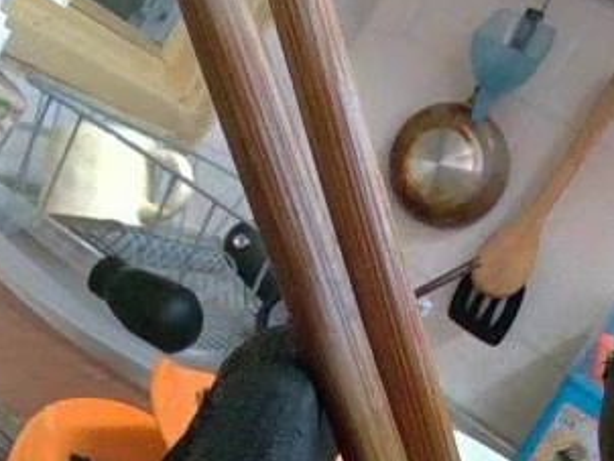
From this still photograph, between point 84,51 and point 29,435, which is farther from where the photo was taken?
point 84,51

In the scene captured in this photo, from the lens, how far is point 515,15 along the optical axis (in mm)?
914

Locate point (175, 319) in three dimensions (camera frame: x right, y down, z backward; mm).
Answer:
(-80, 56, -519)

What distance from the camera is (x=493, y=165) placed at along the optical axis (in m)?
0.89

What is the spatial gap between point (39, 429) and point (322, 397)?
27.7cm

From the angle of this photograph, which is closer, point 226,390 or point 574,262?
point 226,390

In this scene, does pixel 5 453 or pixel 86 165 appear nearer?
pixel 5 453

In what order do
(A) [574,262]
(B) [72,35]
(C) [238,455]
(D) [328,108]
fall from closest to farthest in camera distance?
(C) [238,455]
(D) [328,108]
(B) [72,35]
(A) [574,262]

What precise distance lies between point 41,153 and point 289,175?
58.4 cm

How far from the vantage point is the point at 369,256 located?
0.307ft

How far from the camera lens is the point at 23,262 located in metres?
0.55

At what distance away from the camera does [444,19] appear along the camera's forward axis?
960mm

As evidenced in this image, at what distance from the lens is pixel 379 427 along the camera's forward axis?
9.4cm

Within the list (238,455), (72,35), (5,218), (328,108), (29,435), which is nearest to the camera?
(238,455)

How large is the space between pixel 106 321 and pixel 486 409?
496 millimetres

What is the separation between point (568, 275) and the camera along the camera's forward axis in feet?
2.84

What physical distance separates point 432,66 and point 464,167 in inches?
5.44

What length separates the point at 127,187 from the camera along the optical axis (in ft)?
2.04

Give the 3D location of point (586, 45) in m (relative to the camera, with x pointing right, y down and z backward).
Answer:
(0.309, -0.204, -0.900)

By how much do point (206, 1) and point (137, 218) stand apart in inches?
21.92

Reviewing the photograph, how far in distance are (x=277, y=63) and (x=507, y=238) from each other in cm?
81.1

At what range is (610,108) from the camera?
34.20 inches

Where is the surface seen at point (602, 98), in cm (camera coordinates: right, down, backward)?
(31.9, -14.3, -87.4)
